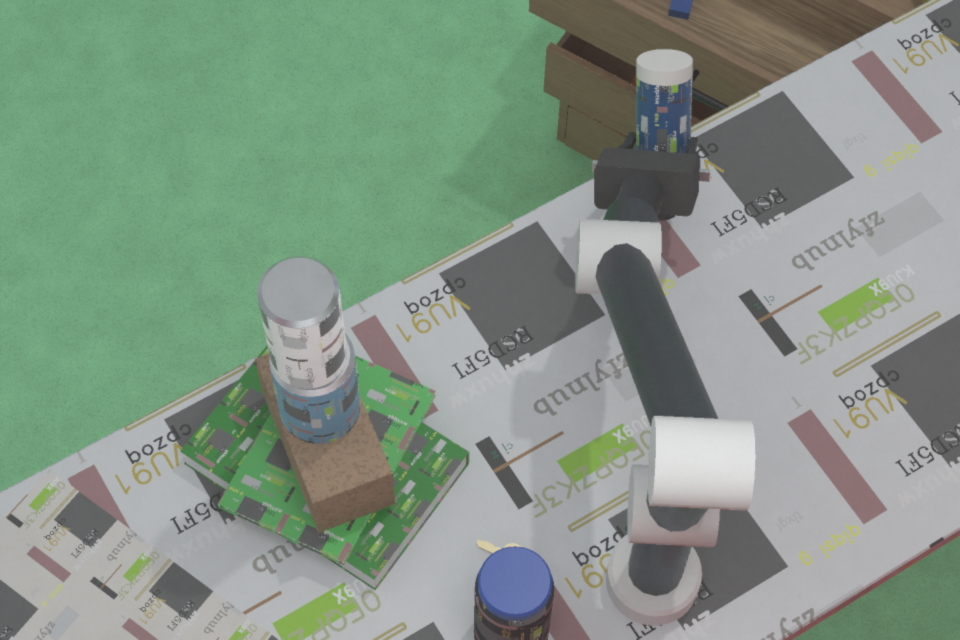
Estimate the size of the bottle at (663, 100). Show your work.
Actual size ≈ 10.0 cm
Opposite edges: (662, 151), (665, 49)
Size in pixels = √((665 − 662)² + (151 − 49)²) = 102 px
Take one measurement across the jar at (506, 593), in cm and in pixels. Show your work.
Actual size ≈ 6.7 cm
Opposite edges: (475, 593), (553, 593)
Size in pixels = 553 − 475 = 78 px
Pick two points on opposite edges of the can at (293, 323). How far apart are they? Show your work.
Actual size ≈ 6.3 cm
Opposite edges: (264, 327), (342, 317)
Size in pixels = √((342 − 264)² + (327 − 317)²) = 79 px
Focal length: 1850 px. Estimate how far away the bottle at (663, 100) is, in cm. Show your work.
Distance = focal length × actual size ÷ size in pixels = 1850 × 10.0 ÷ 102 = 181.4 cm
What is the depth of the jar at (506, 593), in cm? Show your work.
Distance = focal length × actual size ÷ size in pixels = 1850 × 6.7 ÷ 78 = 158.9 cm
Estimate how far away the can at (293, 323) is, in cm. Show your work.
Distance = focal length × actual size ÷ size in pixels = 1850 × 6.3 ÷ 79 = 147.5 cm
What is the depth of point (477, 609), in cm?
161.1
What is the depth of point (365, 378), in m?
1.789
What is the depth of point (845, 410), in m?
1.824
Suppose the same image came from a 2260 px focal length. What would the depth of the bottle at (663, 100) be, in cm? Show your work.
Distance = focal length × actual size ÷ size in pixels = 2260 × 10.0 ÷ 102 = 221.6 cm
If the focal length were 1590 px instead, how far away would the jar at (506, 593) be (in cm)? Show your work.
Distance = focal length × actual size ÷ size in pixels = 1590 × 6.7 ÷ 78 = 136.6 cm
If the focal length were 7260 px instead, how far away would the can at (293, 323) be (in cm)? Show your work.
Distance = focal length × actual size ÷ size in pixels = 7260 × 6.3 ÷ 79 = 579.0 cm
